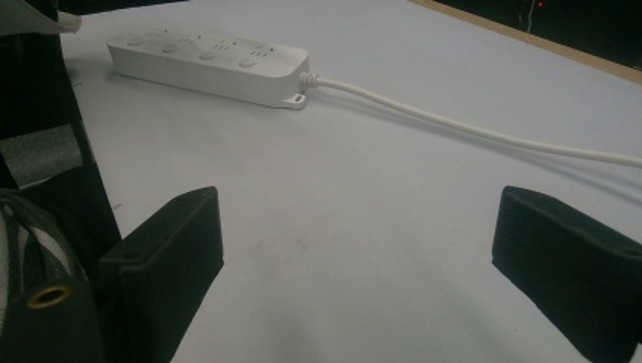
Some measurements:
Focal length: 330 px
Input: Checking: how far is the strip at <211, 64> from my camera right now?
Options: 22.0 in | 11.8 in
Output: 11.8 in
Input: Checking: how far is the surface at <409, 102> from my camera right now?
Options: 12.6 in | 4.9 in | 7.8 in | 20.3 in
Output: 12.6 in
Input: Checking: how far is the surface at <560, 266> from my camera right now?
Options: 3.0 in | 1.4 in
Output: 3.0 in
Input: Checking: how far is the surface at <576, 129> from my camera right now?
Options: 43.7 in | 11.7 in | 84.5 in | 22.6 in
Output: 11.7 in
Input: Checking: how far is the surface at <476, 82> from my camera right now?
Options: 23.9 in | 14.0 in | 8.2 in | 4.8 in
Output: 14.0 in
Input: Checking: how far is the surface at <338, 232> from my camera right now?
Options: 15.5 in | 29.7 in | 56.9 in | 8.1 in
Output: 8.1 in
